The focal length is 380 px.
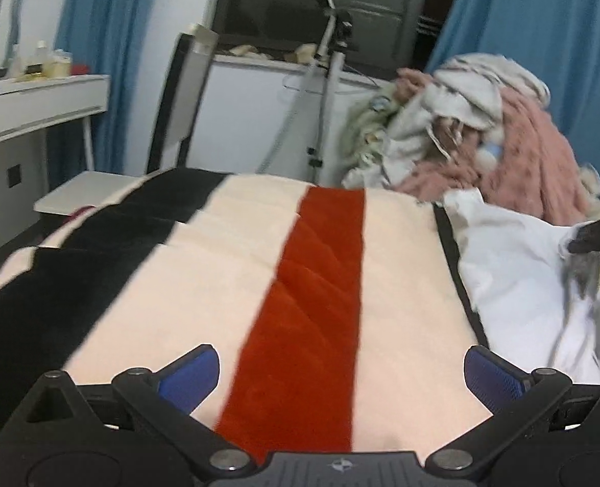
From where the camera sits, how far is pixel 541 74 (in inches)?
53.01

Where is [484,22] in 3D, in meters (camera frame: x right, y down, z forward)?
(0.750, -0.959, 1.293)

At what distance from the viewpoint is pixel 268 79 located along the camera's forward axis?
1.526 metres

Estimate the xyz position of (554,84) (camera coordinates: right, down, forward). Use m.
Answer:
(1.128, -0.750, 1.350)

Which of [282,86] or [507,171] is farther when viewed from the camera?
[282,86]

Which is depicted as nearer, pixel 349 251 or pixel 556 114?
pixel 349 251

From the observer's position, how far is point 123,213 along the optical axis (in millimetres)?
405

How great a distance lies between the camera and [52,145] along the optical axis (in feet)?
4.954

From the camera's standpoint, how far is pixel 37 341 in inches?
8.60

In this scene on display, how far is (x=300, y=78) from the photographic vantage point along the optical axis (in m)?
1.506

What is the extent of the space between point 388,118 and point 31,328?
127.7cm

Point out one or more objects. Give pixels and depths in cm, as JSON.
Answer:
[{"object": "striped blanket", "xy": [318, 259], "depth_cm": 41.5}]

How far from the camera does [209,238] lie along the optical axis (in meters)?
0.411

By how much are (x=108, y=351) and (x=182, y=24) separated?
1682 mm

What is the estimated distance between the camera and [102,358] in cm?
23.1

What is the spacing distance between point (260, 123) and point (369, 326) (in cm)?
141.5

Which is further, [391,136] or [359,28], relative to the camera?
[359,28]

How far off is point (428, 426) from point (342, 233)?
0.283 m
